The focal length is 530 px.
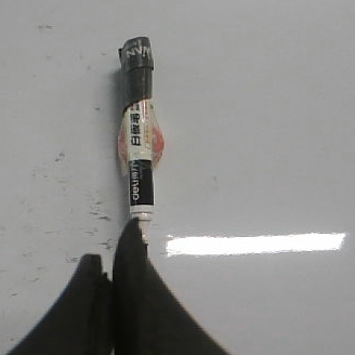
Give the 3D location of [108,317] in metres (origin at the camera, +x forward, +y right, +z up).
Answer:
(0.111, -0.014, -0.029)

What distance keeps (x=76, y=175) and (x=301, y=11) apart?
7.39 inches

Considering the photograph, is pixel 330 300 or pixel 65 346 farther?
pixel 330 300

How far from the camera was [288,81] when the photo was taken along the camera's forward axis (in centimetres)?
36.1

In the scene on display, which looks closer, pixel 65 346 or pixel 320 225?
pixel 65 346

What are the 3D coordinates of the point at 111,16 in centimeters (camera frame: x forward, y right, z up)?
(35.9, -4.5, 11.0)

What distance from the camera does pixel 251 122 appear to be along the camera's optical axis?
13.94 inches

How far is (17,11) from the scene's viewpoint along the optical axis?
35.4 centimetres

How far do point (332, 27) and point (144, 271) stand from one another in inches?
12.00

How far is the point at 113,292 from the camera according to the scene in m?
0.122

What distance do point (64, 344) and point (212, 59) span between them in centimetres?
30.0

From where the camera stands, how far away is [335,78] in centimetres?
36.4

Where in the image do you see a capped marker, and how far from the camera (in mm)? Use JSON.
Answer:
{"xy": [138, 129], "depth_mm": 321}

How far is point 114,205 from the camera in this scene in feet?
1.103

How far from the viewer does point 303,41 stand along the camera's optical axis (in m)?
0.367

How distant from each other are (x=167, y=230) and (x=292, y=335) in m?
0.097

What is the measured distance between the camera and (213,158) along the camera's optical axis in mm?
347
